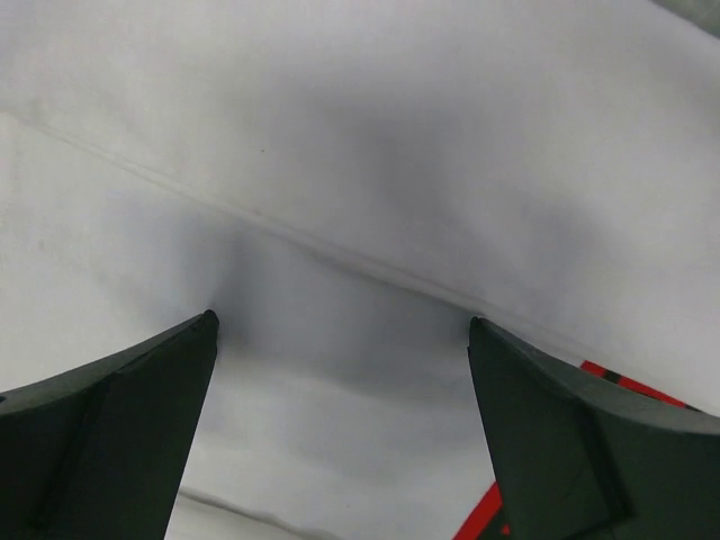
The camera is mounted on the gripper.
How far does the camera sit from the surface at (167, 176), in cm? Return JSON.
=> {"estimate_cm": 13.1}
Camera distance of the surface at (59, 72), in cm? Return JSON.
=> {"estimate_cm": 11.9}
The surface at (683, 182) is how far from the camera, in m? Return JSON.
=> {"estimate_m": 0.131}
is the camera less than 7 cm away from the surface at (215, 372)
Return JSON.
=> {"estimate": false}
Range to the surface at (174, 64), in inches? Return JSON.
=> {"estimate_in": 4.7}
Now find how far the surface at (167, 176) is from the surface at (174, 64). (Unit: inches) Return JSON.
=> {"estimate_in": 1.2}
